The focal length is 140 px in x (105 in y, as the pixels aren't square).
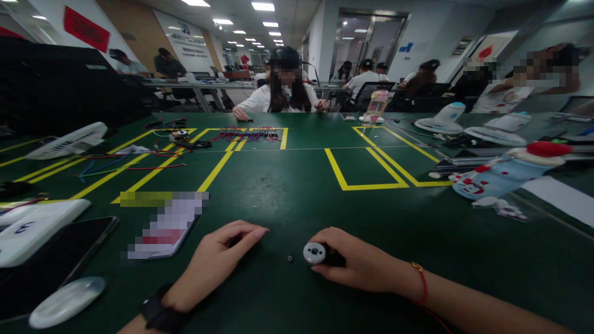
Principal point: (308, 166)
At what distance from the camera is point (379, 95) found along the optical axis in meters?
0.661

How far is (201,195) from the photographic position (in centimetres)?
34.7

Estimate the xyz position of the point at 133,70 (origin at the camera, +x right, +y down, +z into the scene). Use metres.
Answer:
(-3.323, -2.417, 2.722)

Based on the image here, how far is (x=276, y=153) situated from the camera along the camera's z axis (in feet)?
1.800

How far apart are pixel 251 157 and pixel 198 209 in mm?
261

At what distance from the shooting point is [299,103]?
1046mm

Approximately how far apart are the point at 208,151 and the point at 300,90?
0.896 meters

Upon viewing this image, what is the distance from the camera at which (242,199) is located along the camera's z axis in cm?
34.8

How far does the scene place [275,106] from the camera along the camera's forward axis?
1045 millimetres

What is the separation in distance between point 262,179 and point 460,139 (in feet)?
2.753

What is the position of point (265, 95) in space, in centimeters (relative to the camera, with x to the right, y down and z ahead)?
(-30.8, -67.9, 104.2)

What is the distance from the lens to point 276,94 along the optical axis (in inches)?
40.13

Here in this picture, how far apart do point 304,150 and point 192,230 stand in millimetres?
438

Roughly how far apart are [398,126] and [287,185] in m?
0.800

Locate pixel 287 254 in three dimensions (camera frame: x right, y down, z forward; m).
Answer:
(-0.034, 0.200, 0.244)

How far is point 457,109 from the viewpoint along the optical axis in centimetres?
70.0

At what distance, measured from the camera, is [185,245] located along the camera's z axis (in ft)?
0.839

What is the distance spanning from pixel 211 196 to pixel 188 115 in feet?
3.071
